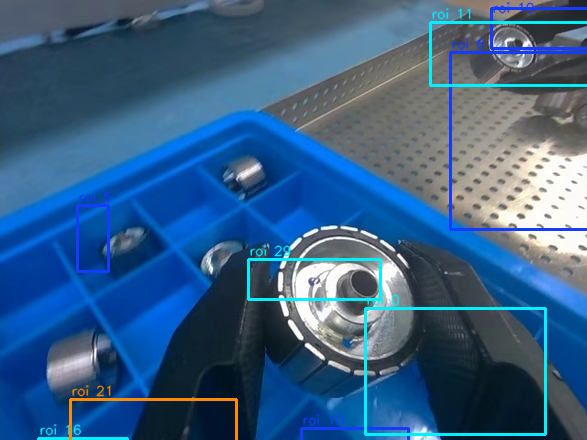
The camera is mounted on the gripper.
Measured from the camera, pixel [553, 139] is 14 in away.
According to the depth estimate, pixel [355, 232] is 4 in from the camera.
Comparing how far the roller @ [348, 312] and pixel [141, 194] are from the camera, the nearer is the roller @ [348, 312].
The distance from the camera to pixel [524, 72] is 9 in.
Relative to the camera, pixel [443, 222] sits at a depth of 8 in.
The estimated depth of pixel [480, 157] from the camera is 13 in.
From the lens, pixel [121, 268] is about 9 in away.
